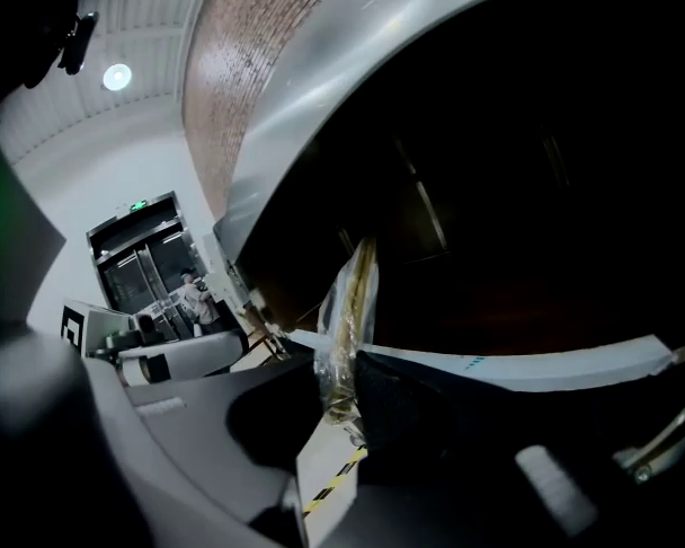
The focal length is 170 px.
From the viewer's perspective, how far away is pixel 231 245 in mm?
342

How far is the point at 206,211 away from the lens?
8.747 ft

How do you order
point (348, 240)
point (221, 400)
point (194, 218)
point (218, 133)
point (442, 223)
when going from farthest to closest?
1. point (194, 218)
2. point (218, 133)
3. point (348, 240)
4. point (442, 223)
5. point (221, 400)

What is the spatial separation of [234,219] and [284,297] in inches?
11.97

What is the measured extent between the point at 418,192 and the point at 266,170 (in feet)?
1.442

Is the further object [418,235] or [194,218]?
[194,218]

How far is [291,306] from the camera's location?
20.34 inches

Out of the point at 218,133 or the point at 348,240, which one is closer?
the point at 348,240

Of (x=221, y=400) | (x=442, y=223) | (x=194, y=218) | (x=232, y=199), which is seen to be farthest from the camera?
(x=194, y=218)

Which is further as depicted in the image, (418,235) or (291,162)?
(418,235)

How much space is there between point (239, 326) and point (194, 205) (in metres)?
2.454

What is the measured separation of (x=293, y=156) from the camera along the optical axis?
10.7cm

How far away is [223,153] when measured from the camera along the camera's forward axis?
51.33 inches

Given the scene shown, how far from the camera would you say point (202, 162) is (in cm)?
194.6

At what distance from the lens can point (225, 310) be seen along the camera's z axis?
276.3 centimetres

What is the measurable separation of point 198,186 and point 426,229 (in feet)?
13.285

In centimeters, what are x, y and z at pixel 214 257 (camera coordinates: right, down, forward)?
(-173.5, -21.0, 200.1)

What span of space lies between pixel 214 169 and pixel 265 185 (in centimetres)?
247.7

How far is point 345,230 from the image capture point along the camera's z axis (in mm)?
692

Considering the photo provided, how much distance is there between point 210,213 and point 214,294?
1.731 m

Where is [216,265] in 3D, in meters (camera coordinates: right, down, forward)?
(-1.702, -0.104, 2.016)

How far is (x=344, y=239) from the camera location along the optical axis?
0.711m

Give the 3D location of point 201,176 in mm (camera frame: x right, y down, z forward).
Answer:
(-2558, -1728, 2286)
